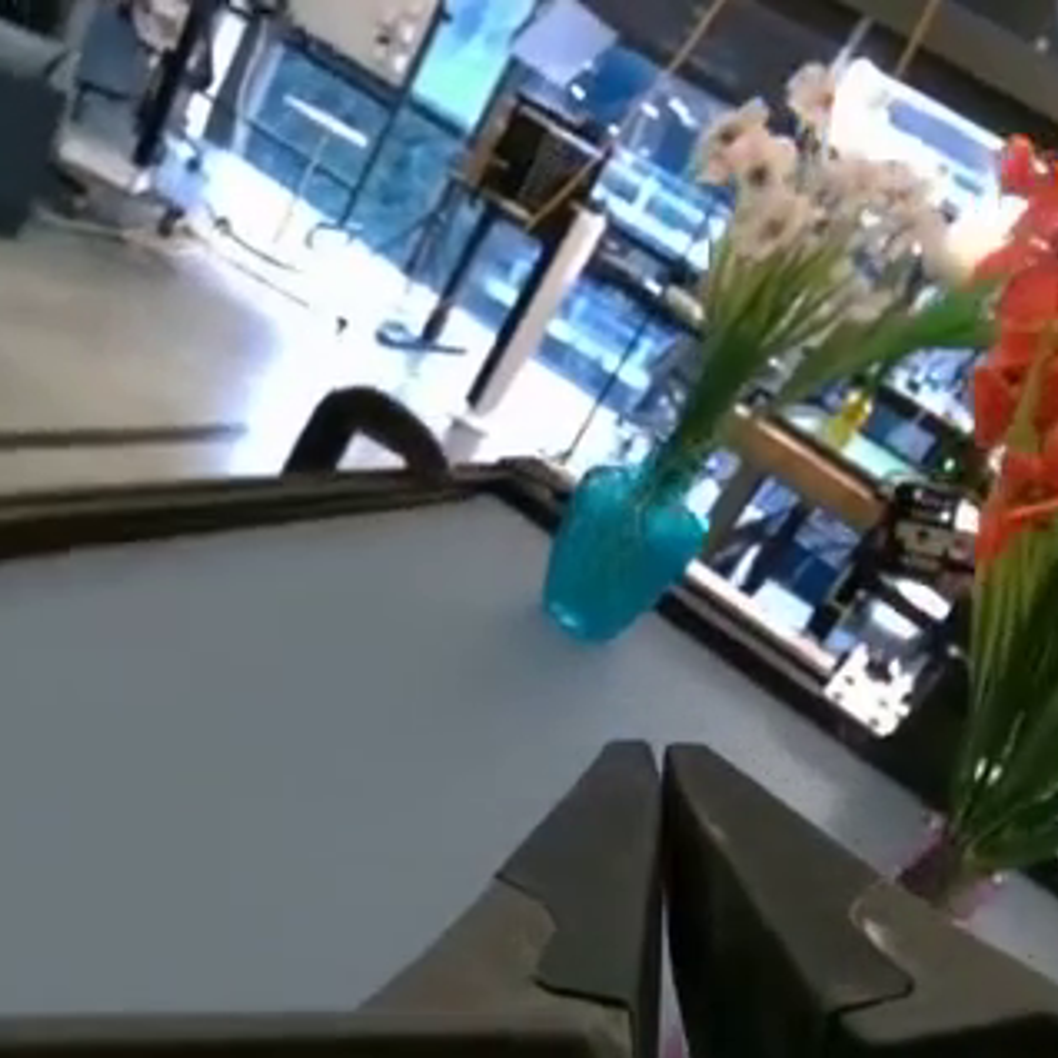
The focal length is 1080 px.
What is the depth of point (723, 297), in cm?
57.8
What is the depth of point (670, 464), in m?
0.636
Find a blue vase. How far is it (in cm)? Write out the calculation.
Pixel: (633, 530)
Edges: (592, 640), (657, 465)
Size in pixels = sqrt((657 - 592)**2 + (640 - 465)**2) = 187 px
Real size ~ 11.4 cm
Distance = focal length * real size / size in pixels = 1080 * 11.4 / 187 = 65.8 cm
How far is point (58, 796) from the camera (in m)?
0.333
